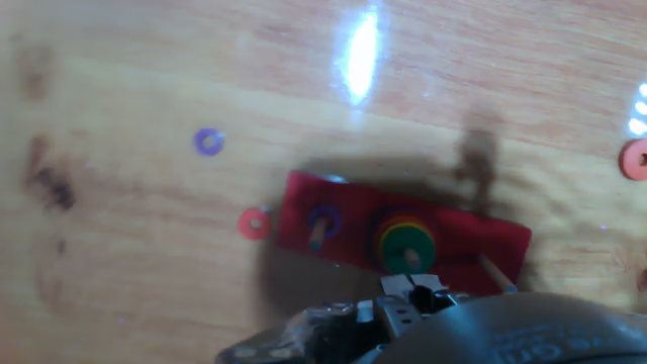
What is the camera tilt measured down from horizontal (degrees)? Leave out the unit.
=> 82
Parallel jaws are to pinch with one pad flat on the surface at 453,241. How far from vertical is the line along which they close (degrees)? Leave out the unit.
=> 3
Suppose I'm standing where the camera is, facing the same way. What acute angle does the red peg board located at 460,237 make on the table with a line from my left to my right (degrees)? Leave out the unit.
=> 12
